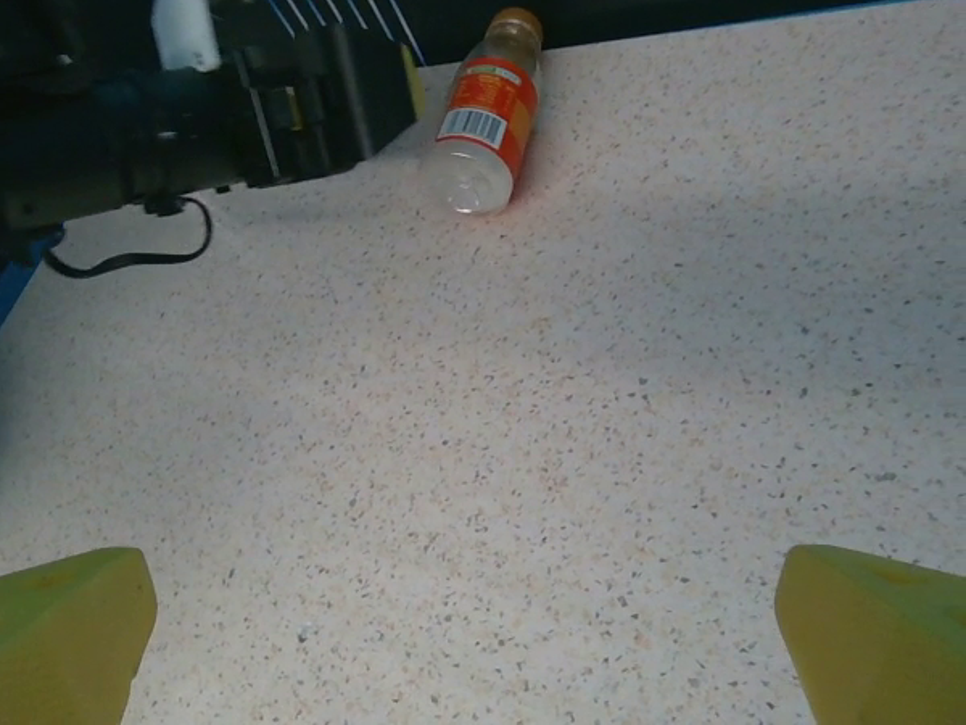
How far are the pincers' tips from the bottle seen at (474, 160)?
~12.1 in
